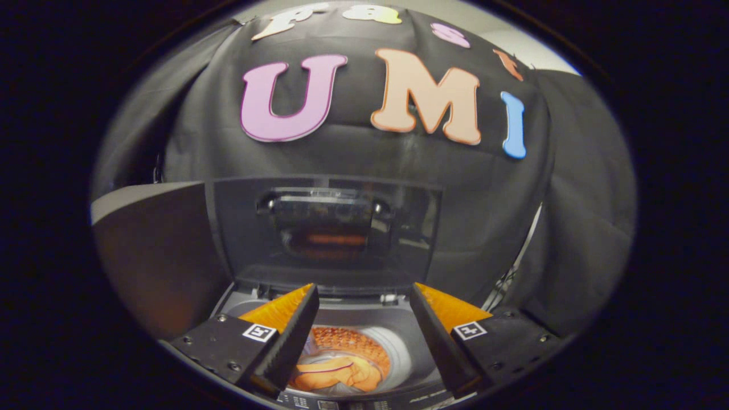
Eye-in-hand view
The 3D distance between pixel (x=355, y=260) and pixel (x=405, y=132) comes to 36cm.
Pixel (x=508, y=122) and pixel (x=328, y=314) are 77cm apart.
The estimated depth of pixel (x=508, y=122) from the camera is 41cm.
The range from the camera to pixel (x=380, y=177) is 45cm.
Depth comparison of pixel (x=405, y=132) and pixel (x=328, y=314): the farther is pixel (x=405, y=132).
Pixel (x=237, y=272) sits 27cm from the camera.
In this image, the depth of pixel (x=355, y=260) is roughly 28cm.
